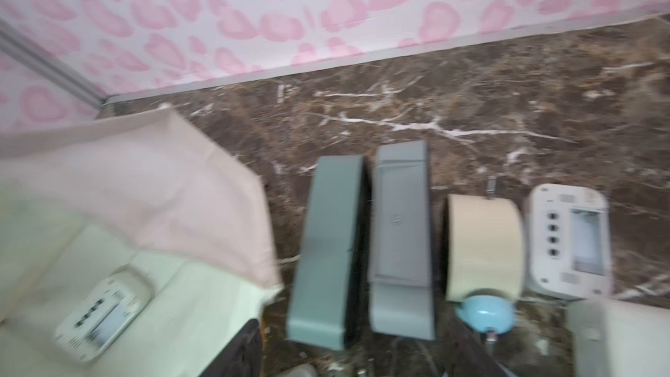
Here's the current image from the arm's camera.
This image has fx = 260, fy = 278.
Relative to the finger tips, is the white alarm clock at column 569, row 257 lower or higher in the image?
In the image, the white alarm clock at column 569, row 257 appears higher than the finger tips.
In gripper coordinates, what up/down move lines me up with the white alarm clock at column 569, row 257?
The up/down move of the end effector in its own frame that lines it up with the white alarm clock at column 569, row 257 is 2.3 inches down.
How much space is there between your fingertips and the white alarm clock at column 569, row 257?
Around 8.6 inches to the white alarm clock at column 569, row 257.
